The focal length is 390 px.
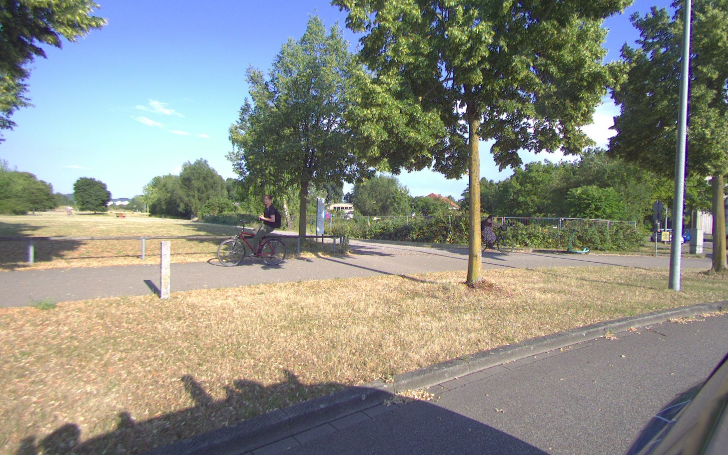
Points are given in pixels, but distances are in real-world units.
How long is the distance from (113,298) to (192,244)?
7597mm

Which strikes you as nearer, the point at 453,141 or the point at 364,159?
the point at 364,159

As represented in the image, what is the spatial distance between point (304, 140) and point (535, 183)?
5275 centimetres

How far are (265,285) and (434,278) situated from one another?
13.4ft

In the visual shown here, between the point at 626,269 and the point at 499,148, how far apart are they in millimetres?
7215

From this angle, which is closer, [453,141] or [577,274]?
[453,141]

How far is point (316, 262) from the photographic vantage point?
11111 millimetres

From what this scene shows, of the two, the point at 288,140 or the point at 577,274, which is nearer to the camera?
the point at 577,274

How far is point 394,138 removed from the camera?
6643 mm

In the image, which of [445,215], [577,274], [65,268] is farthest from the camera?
[445,215]

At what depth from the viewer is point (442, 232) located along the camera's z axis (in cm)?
2691

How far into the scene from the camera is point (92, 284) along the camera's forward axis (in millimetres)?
7115

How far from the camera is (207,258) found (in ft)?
35.7

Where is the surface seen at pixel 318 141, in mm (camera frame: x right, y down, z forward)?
(-1510, -2724, 12671)

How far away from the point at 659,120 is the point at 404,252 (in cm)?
986

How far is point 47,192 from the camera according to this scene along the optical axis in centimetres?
7380

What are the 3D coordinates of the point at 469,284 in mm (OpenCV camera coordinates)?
(2127, 1100, 7796)

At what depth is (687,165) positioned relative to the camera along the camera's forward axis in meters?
9.02

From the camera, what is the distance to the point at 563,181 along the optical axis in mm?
36961

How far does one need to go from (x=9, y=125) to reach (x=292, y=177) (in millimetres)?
8240

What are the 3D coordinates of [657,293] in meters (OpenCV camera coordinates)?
(6.38, 1.37, 8.50)

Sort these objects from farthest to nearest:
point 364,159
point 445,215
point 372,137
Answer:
point 445,215
point 364,159
point 372,137

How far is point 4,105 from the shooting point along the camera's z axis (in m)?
9.13
